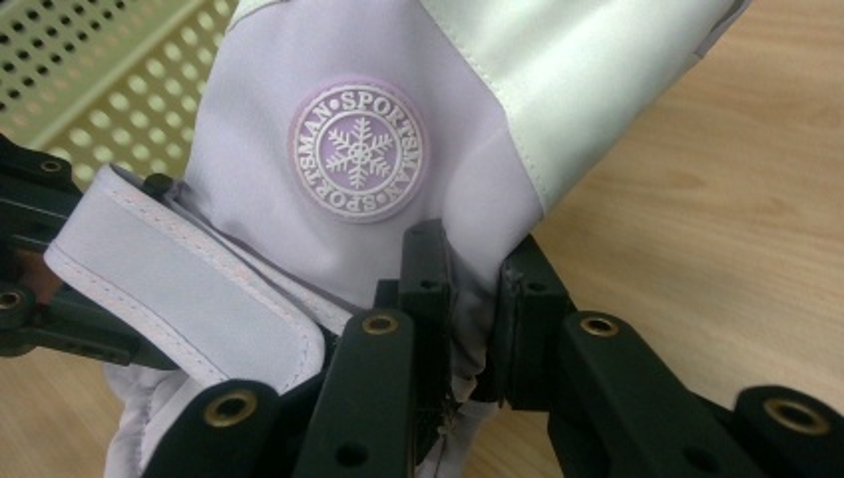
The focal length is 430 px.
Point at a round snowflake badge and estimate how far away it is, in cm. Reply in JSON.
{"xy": [359, 152], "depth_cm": 8.8}
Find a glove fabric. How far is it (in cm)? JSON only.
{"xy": [476, 299], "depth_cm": 9.4}
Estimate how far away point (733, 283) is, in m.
0.188
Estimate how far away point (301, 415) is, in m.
0.063
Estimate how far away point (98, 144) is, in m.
0.258
